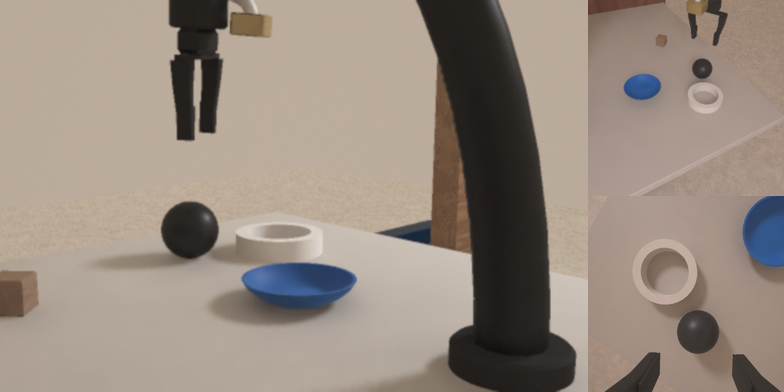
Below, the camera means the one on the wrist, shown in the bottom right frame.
- gripper move toward the roll of tape: left: 8.6 centimetres, up: 10.1 centimetres, forward: 12.1 centimetres
- Wrist-cam up/down from the gripper axis toward the bowl: up
- L/R of the bowl w.r.t. gripper: right
- in-hand camera vertical offset from the tool axis to the ball: up: 0.2 centimetres
